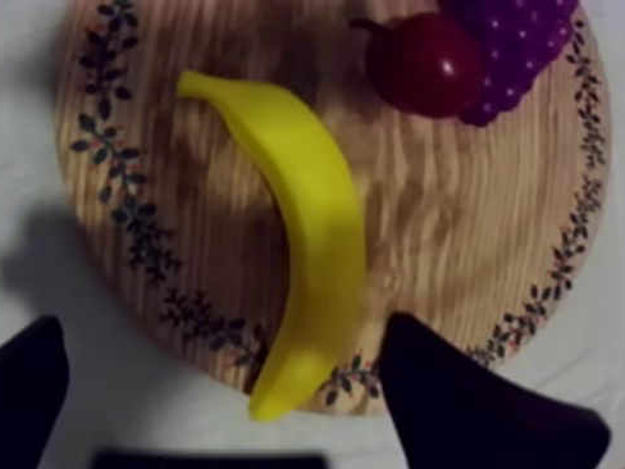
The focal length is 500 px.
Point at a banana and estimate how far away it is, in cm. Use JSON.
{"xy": [278, 131], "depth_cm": 18.5}
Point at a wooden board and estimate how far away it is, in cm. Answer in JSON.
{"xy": [482, 196], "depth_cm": 23.4}
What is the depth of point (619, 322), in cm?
27.3
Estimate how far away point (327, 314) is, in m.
0.190
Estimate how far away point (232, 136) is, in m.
0.213
